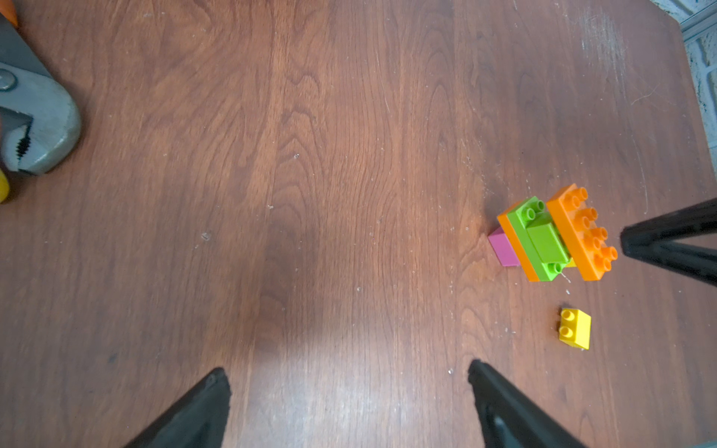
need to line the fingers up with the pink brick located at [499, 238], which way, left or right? Right
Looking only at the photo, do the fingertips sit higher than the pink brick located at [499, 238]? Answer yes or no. No
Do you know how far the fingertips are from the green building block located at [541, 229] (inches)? 7.7 inches
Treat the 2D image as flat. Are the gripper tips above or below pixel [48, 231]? Below
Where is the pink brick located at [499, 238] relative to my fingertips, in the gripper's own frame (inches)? 5.5 inches to the right, 1.1 inches down, 5.9 inches forward
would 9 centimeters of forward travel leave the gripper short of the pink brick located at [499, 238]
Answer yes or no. Yes
